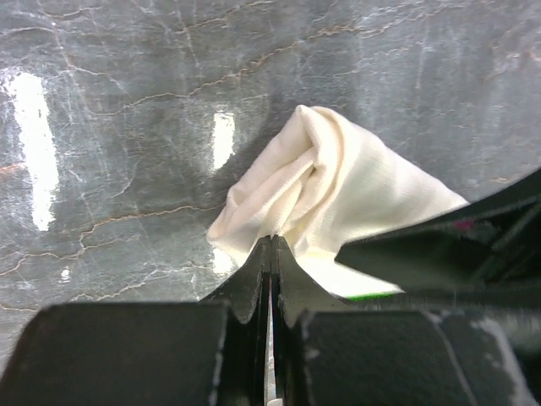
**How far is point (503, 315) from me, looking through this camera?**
10.2 centimeters

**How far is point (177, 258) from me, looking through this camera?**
16.3 centimeters

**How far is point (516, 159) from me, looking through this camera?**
25.1 centimeters

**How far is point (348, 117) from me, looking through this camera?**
17.8 centimeters

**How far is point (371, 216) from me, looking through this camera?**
17.9 centimeters

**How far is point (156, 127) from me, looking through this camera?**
14.1 centimeters

